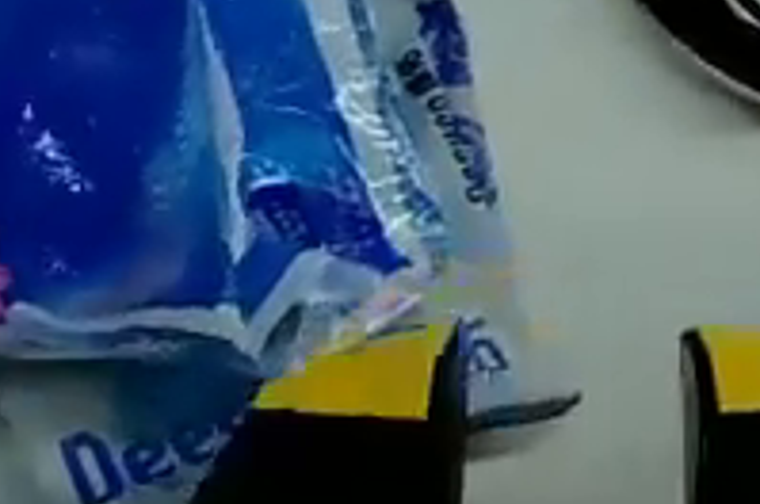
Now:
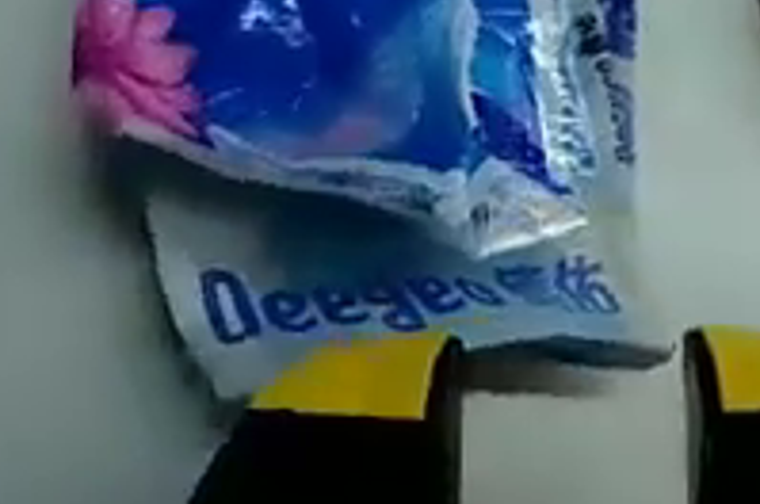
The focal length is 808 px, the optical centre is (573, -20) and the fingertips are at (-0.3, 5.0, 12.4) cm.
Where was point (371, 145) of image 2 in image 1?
[150, 291]
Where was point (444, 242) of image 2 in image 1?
[249, 371]
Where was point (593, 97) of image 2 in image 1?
[428, 142]
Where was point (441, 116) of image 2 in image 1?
[208, 245]
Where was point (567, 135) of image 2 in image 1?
[403, 194]
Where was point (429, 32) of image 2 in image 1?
[187, 151]
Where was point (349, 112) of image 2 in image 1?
[138, 253]
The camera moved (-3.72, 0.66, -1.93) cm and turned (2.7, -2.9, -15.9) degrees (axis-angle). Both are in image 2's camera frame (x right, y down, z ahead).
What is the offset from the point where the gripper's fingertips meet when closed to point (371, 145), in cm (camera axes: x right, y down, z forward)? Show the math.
In image 1: (150, 291)
Lens distortion: too large to triangulate
Estimated depth ≈ 12.9 cm
Right of the camera ≈ -3.4 cm
Down from the camera ≈ 2.7 cm
From the fingertips = (right, down, depth) - fingertips = (-3.4, 2.7, 12.9) - (-0.3, 5.0, 12.4) = (-3.1, -2.3, 0.5) cm
Would the fingertips close on that exact spot? no
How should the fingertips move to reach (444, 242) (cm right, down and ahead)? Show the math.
In image 1: (249, 371)
Lens distortion: too large to triangulate
Estimated depth ≈ 14.7 cm
Right of the camera ≈ -2.5 cm
Down from the camera ≈ 5.0 cm
From the fingertips = (right, down, depth) - fingertips = (-2.5, 5.0, 14.7) - (-0.3, 5.0, 12.4) = (-2.2, 0.0, 2.3) cm
Would the fingertips close on that exact spot? no
